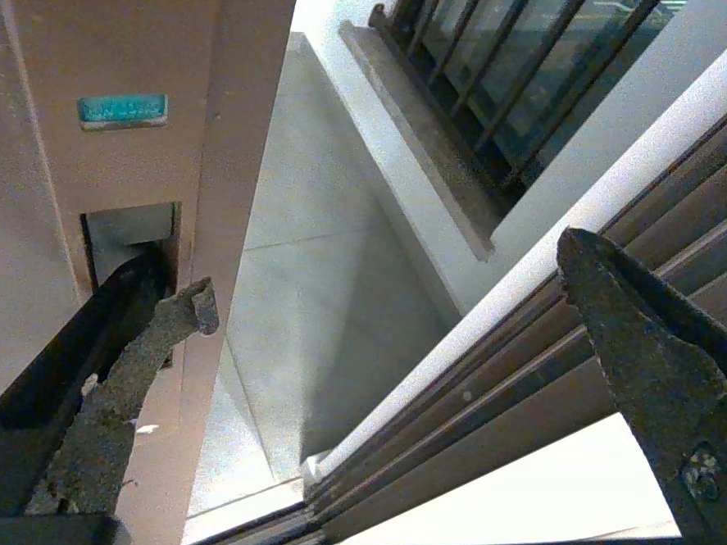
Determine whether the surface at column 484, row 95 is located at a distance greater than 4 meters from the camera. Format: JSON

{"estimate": false}

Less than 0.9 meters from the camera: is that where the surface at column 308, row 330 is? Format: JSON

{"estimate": false}

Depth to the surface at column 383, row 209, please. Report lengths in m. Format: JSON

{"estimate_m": 1.61}

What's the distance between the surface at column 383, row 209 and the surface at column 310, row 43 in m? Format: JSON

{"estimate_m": 0.67}

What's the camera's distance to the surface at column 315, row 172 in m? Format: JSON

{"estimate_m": 1.59}

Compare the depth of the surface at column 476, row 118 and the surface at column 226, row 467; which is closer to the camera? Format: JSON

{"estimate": "surface at column 226, row 467"}

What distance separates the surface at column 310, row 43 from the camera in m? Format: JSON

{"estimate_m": 1.80}

